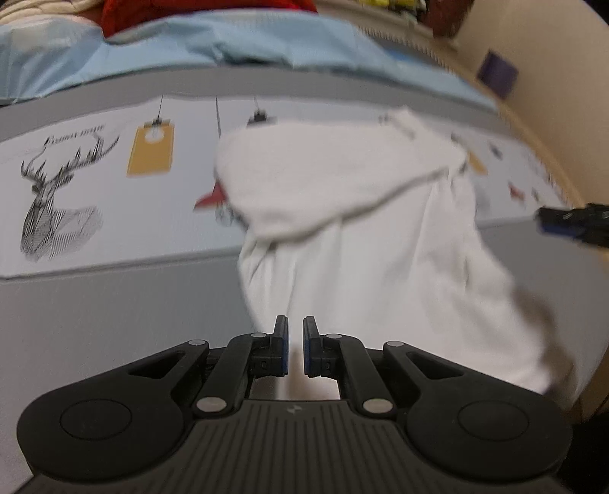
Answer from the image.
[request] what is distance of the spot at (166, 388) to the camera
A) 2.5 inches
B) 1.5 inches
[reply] A)
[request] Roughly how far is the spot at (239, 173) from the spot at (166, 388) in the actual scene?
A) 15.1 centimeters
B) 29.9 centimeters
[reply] B)
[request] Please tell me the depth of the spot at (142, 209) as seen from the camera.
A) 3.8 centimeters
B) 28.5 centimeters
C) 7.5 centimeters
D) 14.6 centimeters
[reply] B)
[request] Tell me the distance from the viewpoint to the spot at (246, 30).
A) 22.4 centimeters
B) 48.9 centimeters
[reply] B)
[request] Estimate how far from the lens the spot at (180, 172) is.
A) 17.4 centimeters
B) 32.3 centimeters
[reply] B)
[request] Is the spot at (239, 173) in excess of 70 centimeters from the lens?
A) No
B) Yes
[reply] A)
